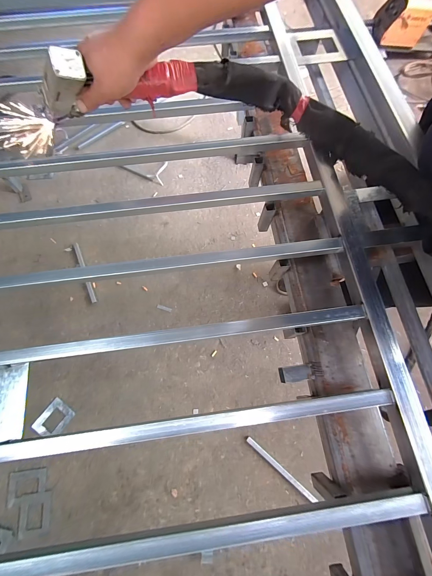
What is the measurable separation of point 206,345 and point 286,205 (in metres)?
0.836

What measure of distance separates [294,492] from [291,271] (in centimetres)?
103.9

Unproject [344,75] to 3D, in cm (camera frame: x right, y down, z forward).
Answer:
(30.3, -50.1, 57.7)

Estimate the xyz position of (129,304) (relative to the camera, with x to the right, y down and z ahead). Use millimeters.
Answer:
(-436, 82, 1228)

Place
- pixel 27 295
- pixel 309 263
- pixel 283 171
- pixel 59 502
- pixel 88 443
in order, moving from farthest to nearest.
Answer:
1. pixel 27 295
2. pixel 59 502
3. pixel 283 171
4. pixel 309 263
5. pixel 88 443

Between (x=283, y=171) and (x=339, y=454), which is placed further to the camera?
(x=283, y=171)

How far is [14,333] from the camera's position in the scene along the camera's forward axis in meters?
1.144

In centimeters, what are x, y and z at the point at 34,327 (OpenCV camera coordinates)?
(-87.4, 18.9, 117.8)

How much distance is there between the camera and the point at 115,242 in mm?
1333

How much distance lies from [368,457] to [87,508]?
3.818 feet

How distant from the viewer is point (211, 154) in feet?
1.580

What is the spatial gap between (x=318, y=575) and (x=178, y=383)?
90.4 cm

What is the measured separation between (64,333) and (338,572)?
48.65 inches

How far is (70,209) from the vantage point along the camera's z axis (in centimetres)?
42.4

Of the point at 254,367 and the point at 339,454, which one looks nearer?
the point at 339,454

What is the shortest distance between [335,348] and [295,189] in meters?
0.291

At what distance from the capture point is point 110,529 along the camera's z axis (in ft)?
2.993

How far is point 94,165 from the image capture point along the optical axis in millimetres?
473

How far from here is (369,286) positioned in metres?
0.376

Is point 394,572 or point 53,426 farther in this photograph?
point 53,426

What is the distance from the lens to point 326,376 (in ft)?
1.345

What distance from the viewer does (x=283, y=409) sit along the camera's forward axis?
0.332 metres

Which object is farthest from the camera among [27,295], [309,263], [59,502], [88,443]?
[27,295]
